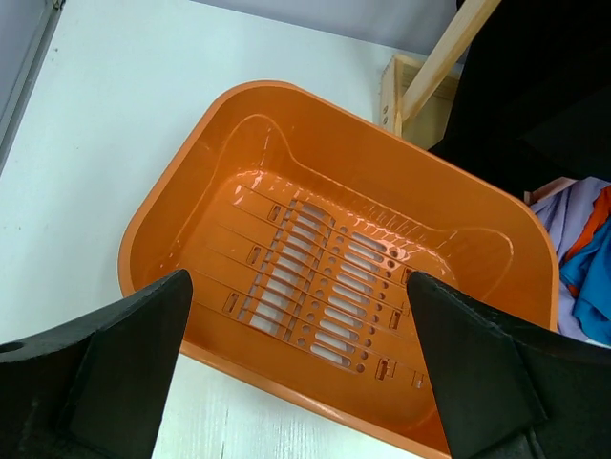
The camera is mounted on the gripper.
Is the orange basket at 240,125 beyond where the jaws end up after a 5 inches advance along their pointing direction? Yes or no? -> Yes
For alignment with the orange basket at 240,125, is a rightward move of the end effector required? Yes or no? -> No
